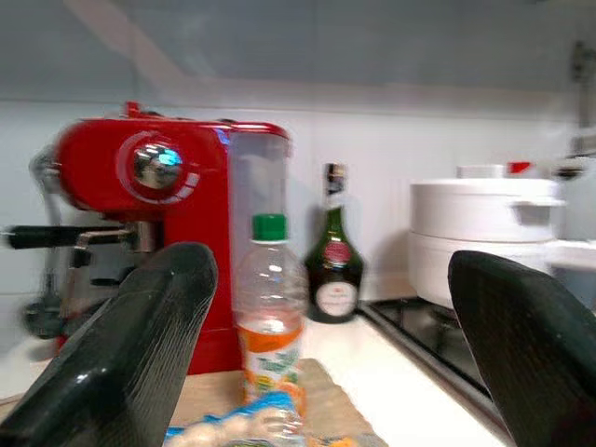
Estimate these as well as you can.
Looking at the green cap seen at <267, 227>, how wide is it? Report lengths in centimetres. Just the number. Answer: 2.6
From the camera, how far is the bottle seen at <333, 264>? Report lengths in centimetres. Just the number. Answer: 55.5
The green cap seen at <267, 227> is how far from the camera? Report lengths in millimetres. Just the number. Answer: 287
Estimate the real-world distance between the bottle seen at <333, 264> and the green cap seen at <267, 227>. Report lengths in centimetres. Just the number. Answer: 28.3
